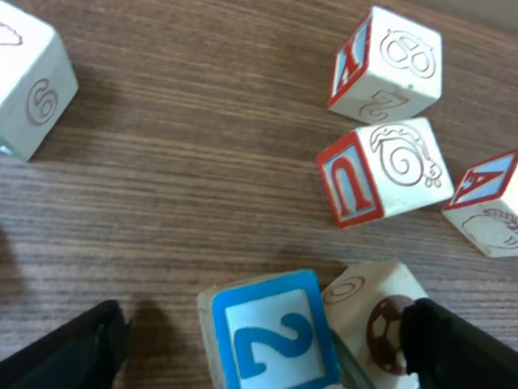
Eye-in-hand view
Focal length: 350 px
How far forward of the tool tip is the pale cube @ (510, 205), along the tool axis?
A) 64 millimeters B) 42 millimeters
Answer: B
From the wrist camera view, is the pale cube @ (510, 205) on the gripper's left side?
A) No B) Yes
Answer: A
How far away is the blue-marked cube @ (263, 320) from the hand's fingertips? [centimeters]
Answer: 0.7 centimeters
